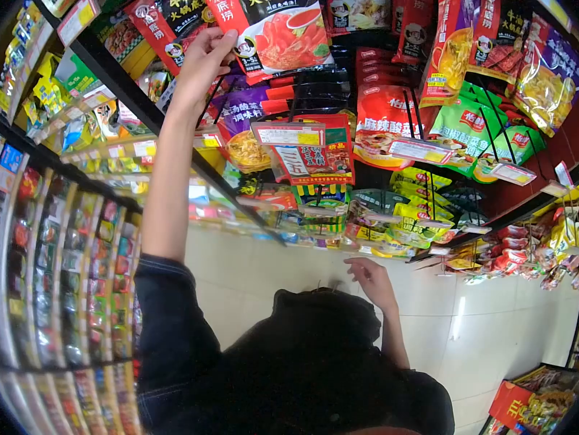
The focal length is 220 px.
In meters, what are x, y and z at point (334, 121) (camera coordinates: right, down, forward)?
(0.076, -0.162, 0.345)

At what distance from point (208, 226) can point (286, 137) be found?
4.788 ft

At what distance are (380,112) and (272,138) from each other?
0.822 ft

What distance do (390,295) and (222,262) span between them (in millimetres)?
1347

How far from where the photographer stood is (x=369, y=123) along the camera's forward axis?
16.97 inches

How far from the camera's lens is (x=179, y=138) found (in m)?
0.25

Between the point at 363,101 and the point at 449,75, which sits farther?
the point at 363,101

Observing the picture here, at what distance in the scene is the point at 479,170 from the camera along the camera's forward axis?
0.45m

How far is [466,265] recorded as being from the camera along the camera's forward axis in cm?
73.7

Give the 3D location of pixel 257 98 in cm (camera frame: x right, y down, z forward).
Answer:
(-7.1, -26.5, 44.1)

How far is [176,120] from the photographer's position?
236 mm

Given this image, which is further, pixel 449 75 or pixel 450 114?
pixel 450 114

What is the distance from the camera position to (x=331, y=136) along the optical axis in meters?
0.38

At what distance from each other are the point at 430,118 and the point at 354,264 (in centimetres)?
37.3

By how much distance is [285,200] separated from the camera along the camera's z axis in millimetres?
803

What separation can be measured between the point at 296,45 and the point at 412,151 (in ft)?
0.74

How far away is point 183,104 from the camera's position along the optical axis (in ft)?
0.76

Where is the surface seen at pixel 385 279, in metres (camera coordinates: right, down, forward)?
(0.211, 0.138, 0.444)

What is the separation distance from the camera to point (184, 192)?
0.989ft

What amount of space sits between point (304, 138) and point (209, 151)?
394mm
